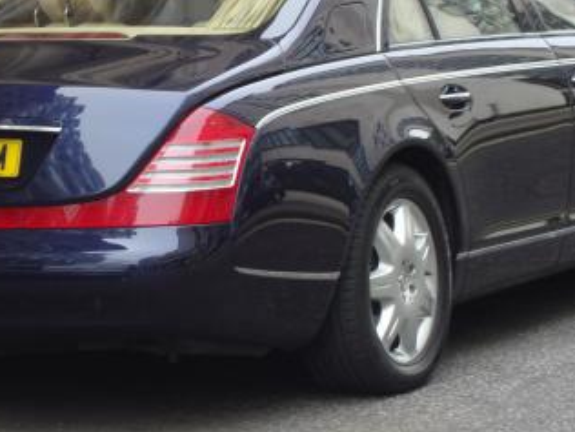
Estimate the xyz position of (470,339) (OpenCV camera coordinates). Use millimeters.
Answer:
(641, 434, 8207)

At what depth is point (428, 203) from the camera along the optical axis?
7265mm

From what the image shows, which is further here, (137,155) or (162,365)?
(162,365)

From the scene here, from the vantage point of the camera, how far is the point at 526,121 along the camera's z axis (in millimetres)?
7882

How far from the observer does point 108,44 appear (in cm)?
685

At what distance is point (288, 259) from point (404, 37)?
3.83ft

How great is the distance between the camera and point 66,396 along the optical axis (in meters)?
7.25

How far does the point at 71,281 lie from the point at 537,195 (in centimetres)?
222

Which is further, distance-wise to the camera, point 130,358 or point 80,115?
point 130,358

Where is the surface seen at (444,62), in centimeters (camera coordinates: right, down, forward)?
(51, -50, 756)

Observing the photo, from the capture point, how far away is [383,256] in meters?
7.08

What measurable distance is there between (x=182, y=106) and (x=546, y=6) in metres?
2.40

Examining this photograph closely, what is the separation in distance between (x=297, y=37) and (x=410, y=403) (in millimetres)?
1163

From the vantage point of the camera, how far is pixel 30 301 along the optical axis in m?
6.35

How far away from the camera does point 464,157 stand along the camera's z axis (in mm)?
7482

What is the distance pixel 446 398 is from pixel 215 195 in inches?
47.8

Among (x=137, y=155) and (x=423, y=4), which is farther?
(x=423, y=4)

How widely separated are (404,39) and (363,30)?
26cm

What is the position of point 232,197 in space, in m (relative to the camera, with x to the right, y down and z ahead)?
(-0.15, -0.05, 6.44)

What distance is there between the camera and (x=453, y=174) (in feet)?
24.3

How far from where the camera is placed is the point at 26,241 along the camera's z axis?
6345 mm
